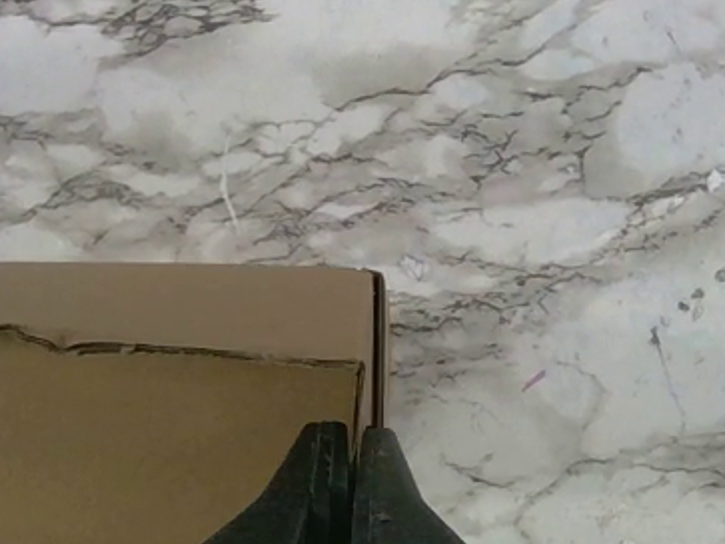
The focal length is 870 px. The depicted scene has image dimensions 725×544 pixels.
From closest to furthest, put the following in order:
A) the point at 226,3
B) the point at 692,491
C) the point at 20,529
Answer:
1. the point at 20,529
2. the point at 692,491
3. the point at 226,3

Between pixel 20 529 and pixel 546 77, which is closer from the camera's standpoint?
pixel 20 529

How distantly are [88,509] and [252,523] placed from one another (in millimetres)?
83

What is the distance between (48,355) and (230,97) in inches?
8.35

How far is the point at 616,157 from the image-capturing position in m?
0.34

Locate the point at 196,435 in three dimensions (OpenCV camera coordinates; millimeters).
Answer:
(-31, 31, 162)

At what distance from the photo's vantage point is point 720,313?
1.103ft

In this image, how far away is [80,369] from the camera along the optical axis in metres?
0.17

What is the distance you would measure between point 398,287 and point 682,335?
0.11 m

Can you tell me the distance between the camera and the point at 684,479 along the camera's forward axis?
13.21 inches

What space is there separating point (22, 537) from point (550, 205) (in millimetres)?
238

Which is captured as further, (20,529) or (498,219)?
(498,219)

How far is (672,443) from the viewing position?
33.7cm

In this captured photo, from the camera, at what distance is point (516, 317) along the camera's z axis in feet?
1.13

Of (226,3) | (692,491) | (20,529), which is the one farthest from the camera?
(226,3)

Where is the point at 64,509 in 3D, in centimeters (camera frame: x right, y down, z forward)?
(-5.8, 4.7, 16.8)

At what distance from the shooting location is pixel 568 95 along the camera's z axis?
34.5cm

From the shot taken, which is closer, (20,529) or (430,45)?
(20,529)

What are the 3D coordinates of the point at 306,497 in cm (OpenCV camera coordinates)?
(-0.7, 2.8, 10.6)

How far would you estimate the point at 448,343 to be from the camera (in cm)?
34.7

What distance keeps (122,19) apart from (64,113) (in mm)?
45

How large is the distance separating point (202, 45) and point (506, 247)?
5.82 inches

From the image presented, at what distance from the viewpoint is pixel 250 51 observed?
14.16 inches
